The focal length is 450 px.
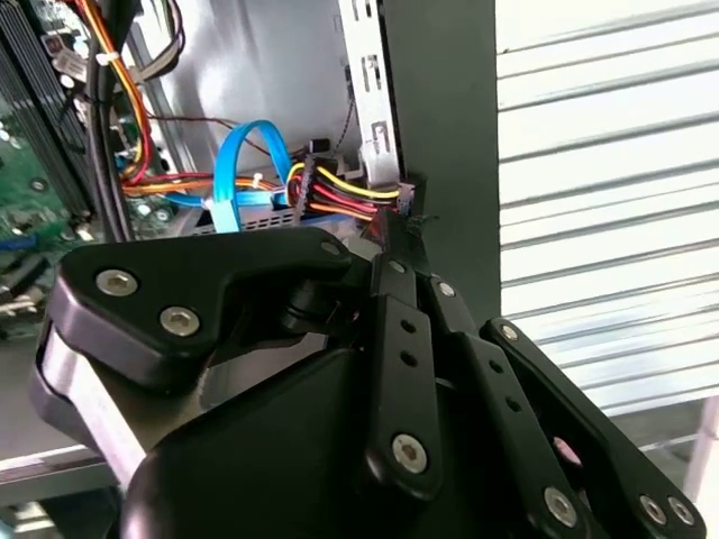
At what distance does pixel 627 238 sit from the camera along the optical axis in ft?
1.287

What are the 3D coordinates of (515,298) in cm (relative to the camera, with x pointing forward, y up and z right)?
(41.5, -2.9, 14.7)

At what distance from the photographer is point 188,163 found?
32.5 centimetres

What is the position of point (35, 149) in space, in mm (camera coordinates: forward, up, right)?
(289, 77, -212)

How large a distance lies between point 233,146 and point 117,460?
0.120 m

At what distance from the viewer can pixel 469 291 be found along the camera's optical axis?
19.2 centimetres

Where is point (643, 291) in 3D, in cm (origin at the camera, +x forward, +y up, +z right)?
(42.3, -2.4, 27.3)

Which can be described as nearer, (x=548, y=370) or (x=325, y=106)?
(x=548, y=370)

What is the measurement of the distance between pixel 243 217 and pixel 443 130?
0.133 meters

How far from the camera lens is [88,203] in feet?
1.017

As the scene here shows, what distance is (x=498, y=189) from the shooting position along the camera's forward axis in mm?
169

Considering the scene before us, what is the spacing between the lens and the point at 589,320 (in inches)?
17.13

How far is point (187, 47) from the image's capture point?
0.942ft

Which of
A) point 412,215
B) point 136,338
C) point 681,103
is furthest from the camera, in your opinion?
point 681,103

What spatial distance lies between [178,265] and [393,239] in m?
0.074

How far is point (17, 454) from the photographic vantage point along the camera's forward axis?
0.754 ft

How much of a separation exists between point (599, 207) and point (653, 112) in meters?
0.080

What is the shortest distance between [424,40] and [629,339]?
428 millimetres

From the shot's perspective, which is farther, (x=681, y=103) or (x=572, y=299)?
(x=572, y=299)

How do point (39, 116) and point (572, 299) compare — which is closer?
point (39, 116)

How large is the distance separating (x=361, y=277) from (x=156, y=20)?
25.6 centimetres

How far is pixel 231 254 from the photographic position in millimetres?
93

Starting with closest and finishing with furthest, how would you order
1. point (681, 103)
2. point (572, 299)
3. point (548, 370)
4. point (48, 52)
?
point (548, 370), point (48, 52), point (681, 103), point (572, 299)
